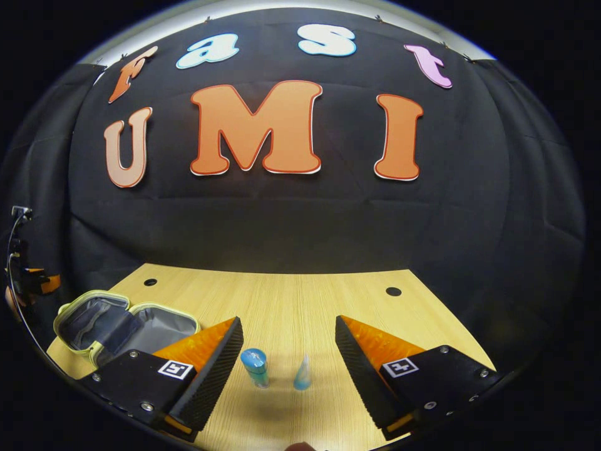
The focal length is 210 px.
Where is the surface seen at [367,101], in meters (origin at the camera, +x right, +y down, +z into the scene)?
(0.182, -0.372, 0.431)

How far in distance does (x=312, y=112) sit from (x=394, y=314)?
0.63 metres

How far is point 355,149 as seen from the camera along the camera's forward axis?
490 millimetres

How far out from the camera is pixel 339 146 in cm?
48.6

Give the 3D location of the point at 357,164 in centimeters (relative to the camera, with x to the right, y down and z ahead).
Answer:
(15.0, -18.3, 50.8)

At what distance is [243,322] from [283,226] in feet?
1.03

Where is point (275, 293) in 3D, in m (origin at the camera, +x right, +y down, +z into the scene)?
(-0.069, 0.221, 0.565)

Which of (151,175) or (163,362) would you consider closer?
(163,362)

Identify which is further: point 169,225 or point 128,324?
point 169,225

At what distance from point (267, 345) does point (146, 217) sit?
57.7 cm

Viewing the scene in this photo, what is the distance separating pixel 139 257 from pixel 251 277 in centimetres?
45.1

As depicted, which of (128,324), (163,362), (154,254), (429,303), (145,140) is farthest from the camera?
(154,254)

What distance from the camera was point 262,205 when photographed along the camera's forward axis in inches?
21.53

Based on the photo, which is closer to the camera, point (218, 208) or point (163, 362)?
point (163, 362)

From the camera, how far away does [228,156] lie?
0.48m

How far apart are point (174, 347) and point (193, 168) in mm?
529

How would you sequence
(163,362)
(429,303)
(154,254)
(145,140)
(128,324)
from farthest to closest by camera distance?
(154,254) > (429,303) > (145,140) > (128,324) > (163,362)

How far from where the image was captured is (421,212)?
574 mm

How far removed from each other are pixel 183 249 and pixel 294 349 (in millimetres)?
495

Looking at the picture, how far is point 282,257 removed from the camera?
0.62 m

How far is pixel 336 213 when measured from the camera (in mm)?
567

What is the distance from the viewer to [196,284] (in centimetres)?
57.3

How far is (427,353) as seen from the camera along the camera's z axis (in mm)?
70
